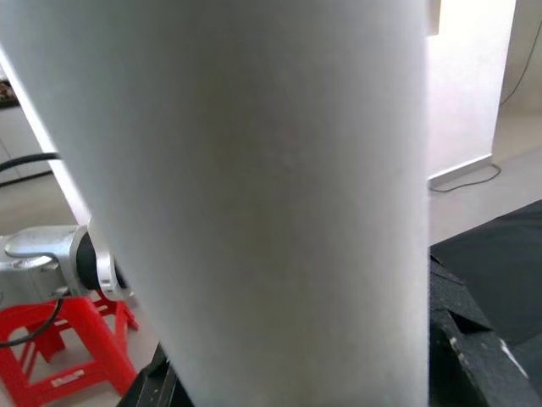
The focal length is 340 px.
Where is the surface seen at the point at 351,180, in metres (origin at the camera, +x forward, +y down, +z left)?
(0.048, -0.003, -0.011)

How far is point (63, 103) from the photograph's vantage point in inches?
1.82

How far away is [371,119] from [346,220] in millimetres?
14

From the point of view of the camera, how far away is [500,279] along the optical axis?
0.39 m

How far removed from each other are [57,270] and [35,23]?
11.13 inches

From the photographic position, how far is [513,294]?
36.5 cm

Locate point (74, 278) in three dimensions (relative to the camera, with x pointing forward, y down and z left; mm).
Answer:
(278, 63, 160)

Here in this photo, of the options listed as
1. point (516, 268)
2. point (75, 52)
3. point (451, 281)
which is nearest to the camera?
point (75, 52)

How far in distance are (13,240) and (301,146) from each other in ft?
1.08

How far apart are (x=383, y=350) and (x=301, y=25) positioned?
5.5 cm

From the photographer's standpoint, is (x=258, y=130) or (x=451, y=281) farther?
(x=451, y=281)

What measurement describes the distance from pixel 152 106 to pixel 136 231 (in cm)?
1.9

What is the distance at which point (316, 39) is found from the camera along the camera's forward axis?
43 millimetres

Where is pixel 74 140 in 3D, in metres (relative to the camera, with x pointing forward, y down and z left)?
(0.048, -0.009, 0.028)

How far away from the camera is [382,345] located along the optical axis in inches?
2.39

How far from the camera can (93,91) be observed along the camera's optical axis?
0.04 m

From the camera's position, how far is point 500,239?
45.3 cm

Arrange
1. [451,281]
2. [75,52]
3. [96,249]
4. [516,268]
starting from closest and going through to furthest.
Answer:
[75,52] → [451,281] → [96,249] → [516,268]

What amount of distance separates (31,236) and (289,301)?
0.31 meters

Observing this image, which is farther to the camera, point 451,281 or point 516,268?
point 516,268

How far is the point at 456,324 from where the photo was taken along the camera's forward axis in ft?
0.22

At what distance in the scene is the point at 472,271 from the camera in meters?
0.40

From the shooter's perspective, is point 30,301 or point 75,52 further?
point 30,301
